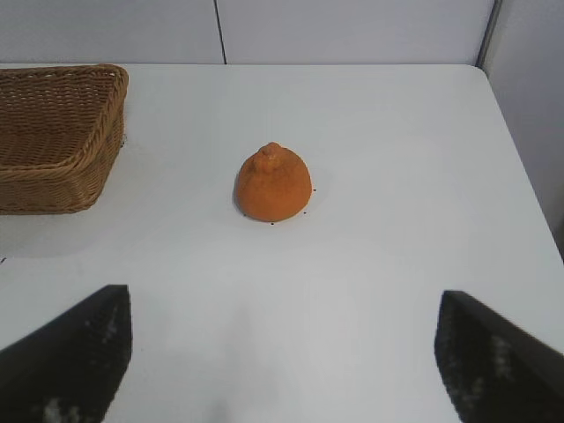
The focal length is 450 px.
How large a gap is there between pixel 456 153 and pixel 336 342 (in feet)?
0.974

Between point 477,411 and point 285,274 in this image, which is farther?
point 285,274

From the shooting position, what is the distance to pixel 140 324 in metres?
0.384

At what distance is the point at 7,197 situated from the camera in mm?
457

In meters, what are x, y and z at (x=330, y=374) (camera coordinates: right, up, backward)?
(0.035, -0.134, -0.350)

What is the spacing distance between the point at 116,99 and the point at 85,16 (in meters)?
0.236

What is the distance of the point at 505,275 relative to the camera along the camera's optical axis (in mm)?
416

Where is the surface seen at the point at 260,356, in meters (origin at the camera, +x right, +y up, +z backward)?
(-0.020, -0.124, -0.362)

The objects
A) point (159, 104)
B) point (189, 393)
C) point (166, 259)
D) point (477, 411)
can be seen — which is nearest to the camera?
point (477, 411)

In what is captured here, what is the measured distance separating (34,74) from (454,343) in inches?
23.14

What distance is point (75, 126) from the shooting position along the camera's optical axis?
23.08 inches

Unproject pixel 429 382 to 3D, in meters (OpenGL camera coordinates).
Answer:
(0.110, -0.137, -0.346)

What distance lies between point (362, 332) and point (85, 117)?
43.6 cm

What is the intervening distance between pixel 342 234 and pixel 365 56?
0.342 m

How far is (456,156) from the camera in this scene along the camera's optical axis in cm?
54.3

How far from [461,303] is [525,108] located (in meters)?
0.643

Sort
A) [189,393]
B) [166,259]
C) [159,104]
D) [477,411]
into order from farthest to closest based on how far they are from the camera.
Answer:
1. [159,104]
2. [166,259]
3. [189,393]
4. [477,411]

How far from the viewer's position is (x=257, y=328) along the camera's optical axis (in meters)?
0.381

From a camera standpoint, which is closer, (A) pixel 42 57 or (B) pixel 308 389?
(B) pixel 308 389

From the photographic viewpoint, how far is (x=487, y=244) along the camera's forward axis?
444mm

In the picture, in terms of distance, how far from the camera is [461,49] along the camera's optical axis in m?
0.662

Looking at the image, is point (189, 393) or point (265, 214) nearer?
point (189, 393)

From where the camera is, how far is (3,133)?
0.581 m
